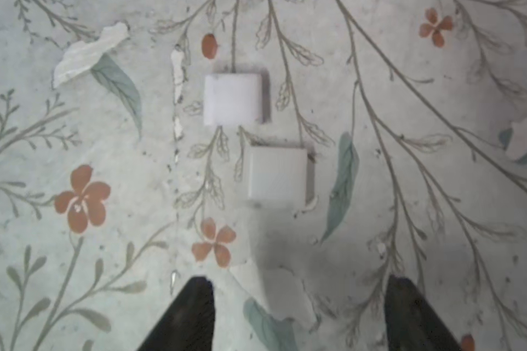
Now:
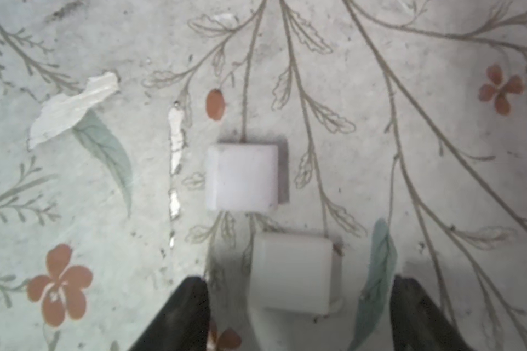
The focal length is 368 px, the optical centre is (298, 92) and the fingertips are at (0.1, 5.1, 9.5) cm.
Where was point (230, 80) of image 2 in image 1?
[221, 26]
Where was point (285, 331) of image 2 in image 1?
[271, 225]
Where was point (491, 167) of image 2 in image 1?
[431, 88]
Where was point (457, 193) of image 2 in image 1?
[405, 109]
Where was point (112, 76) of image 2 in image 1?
[123, 25]
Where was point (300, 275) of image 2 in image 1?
[282, 179]
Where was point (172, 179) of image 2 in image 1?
[175, 107]
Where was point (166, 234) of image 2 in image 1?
[171, 152]
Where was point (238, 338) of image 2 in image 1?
[233, 233]
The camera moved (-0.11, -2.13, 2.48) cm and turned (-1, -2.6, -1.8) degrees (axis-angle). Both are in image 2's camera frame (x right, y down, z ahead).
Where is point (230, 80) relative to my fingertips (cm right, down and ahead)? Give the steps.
Match in image 1: (221, 26)
Lens distortion: small, but non-square pixels can throw off triangulation
Depth ≈ 10.4 cm
Right of the camera = (x − centre x) × depth / focal length = (230 − 298) × 10.4 / 368 = -1.9 cm
Down from the camera = (y − centre y) × depth / focal length = (80 − 92) × 10.4 / 368 = -0.3 cm
Offset = (right, down, depth) − fingertips = (-1.9, -0.3, 10.4) − (0.1, 5.1, 9.5) = (-2.0, -5.4, 0.9) cm
Would closing now pinch that exact spot? no
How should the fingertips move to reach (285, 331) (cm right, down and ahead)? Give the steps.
Match in image 1: (271, 225)
Lens distortion: small
Without the rotation = (271, 225) rotated by (1, 2.6, 1.8) degrees = (284, 217)
Disparity in y = 217 − 331 = -114 px
Pixels from centre = 217 − 92 = 125 px
Depth = (focal length × move down − pixels from centre × move ahead) / disparity = (368 × (-2.13) − 125 × 2.48) / (-114) = (-783.84 − 310) / (-114) = -1093.84 / (-114) = 9.6 cm
Right of the camera ≈ -0.4 cm
Down from the camera ≈ 5.8 cm
Offset = (right, down, depth) − fingertips = (-0.4, 5.8, 9.6) − (0.1, 5.1, 9.5) = (-0.5, 0.7, 0.1) cm
Would closing now pinch that exact spot? yes
